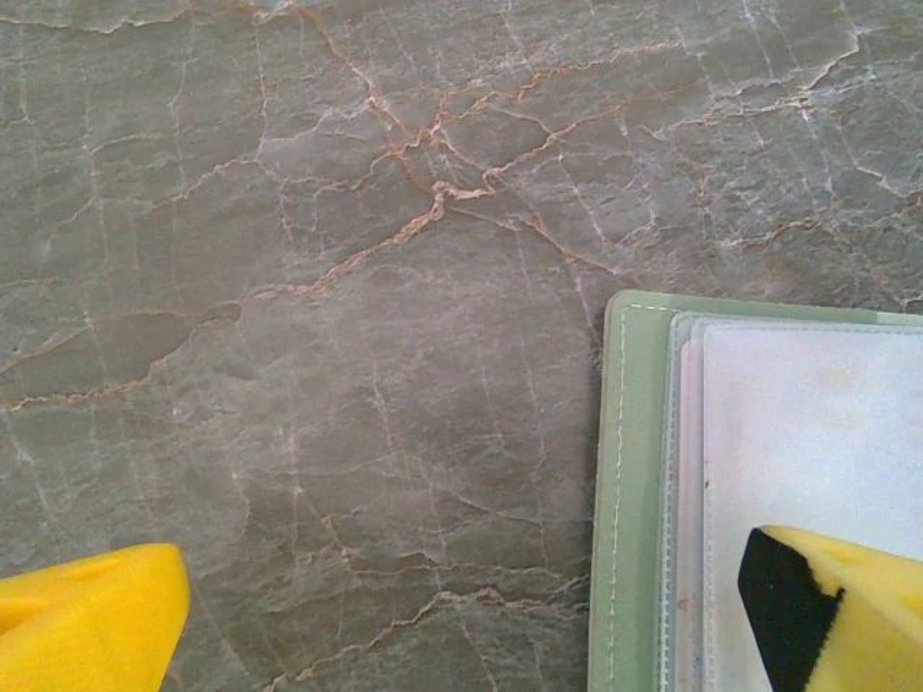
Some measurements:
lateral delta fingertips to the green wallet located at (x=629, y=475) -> Right by 36 millimeters
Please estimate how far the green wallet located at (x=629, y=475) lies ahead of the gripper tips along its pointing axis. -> 30 millimeters
